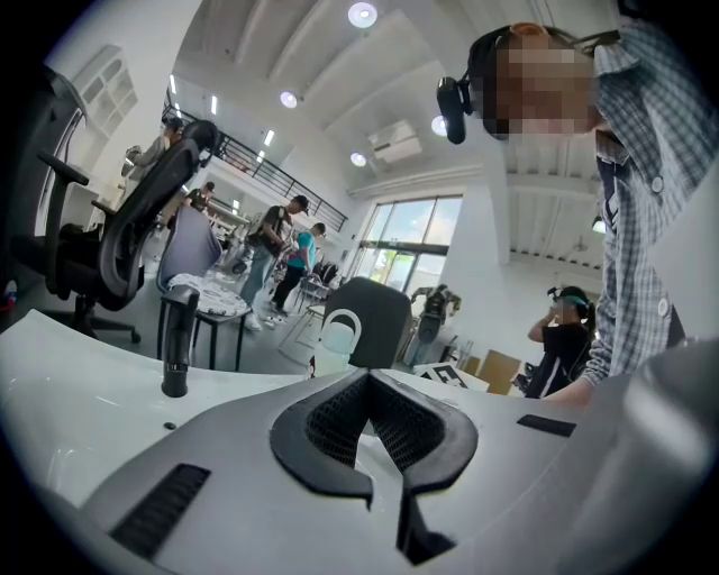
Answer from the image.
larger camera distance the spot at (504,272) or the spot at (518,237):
the spot at (504,272)
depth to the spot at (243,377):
29 cm
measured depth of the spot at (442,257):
387 cm
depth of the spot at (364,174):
564 cm
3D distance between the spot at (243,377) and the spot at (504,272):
370 cm
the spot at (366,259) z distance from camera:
546 cm
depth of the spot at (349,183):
581 cm
